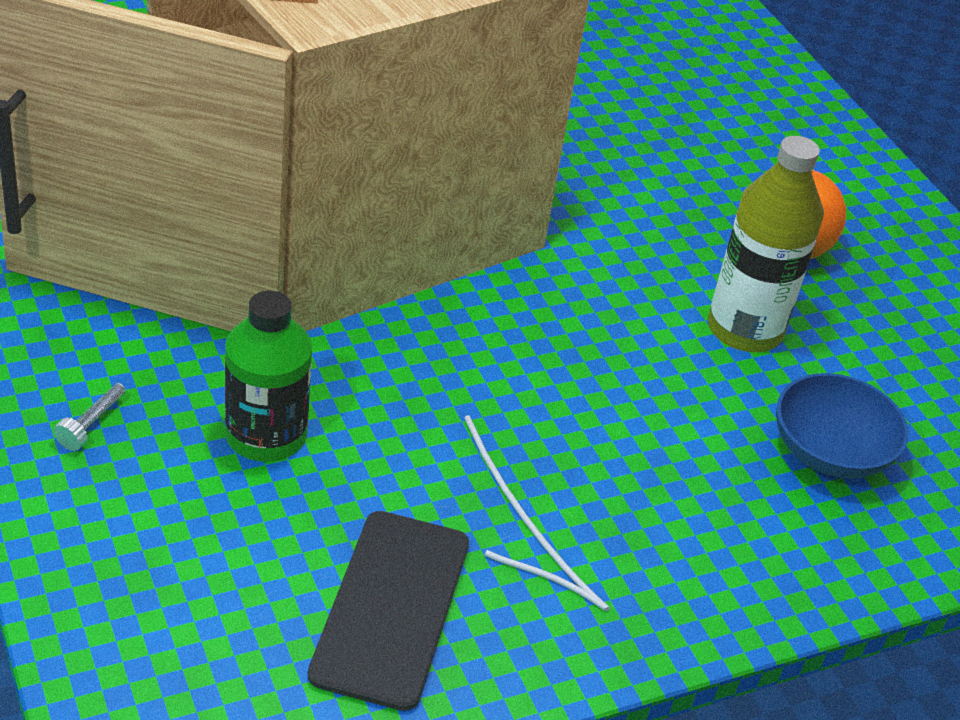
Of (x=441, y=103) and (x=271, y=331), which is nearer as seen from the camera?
(x=271, y=331)

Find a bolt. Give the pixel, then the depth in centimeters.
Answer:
(76,429), 118.1 centimeters

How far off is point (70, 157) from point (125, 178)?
45mm

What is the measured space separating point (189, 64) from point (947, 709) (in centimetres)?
138.9

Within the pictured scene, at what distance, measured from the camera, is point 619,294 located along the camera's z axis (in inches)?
54.89

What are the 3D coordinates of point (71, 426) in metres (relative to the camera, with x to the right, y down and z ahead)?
(-0.298, 0.049, 1.180)

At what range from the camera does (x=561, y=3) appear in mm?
1243

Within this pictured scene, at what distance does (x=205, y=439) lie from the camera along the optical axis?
3.992ft

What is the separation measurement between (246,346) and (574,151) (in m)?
0.506

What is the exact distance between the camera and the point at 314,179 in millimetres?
1211

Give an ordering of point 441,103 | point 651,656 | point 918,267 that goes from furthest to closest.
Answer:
point 918,267 > point 441,103 > point 651,656

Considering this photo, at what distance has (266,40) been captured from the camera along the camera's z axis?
1.367 m

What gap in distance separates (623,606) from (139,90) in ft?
1.665

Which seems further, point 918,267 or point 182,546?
point 918,267

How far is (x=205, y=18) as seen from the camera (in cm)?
135.9

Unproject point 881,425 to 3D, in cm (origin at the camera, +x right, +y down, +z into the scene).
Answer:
(32.0, 5.2, 128.9)

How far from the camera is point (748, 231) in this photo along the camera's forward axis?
1288 millimetres

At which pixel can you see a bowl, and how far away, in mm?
[841,425], 1300 mm

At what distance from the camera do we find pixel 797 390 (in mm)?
1293
